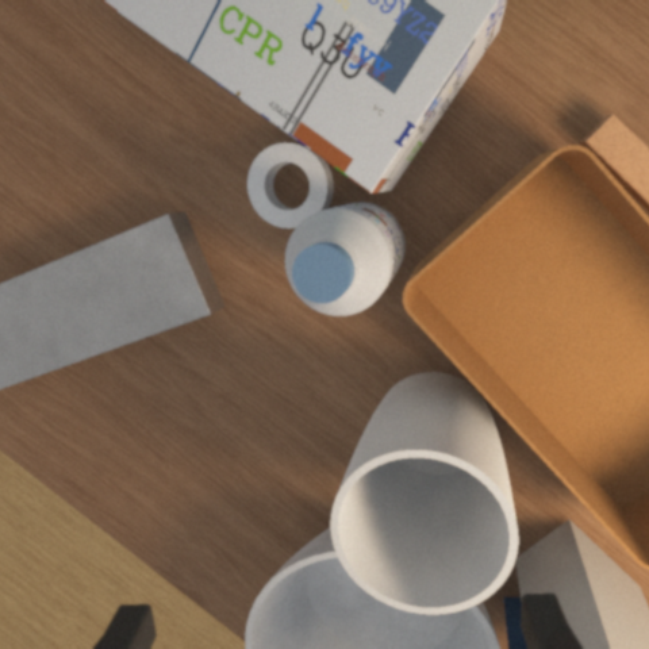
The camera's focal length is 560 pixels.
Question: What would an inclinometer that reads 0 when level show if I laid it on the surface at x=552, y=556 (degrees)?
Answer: 90 degrees

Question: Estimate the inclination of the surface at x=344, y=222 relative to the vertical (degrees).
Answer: 35 degrees

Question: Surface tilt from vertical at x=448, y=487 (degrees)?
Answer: 5 degrees

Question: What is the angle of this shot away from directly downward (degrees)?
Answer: 20 degrees

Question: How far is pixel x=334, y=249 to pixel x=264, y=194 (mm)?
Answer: 130 mm

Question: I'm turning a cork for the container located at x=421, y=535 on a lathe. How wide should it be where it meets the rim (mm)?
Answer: 90 mm

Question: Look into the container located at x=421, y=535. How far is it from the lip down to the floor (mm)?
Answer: 134 mm

